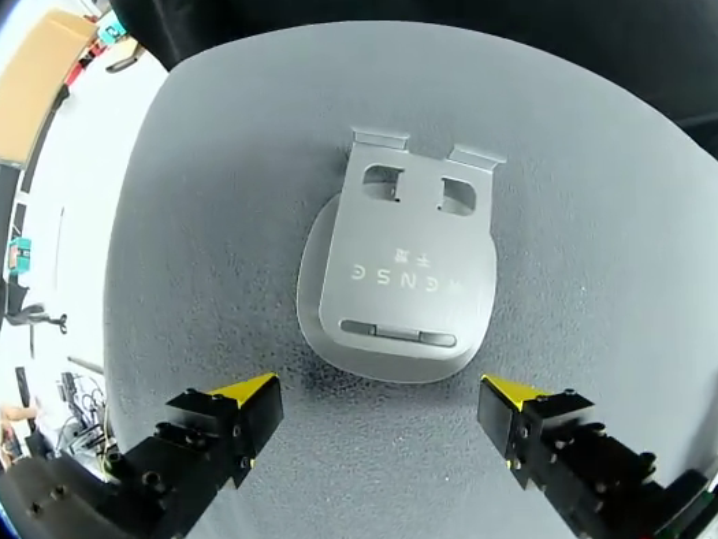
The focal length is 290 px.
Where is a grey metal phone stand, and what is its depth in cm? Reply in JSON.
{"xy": [400, 277], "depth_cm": 10.2}
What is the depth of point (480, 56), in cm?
13.3
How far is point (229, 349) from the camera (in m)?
0.115
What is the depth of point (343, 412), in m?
0.115
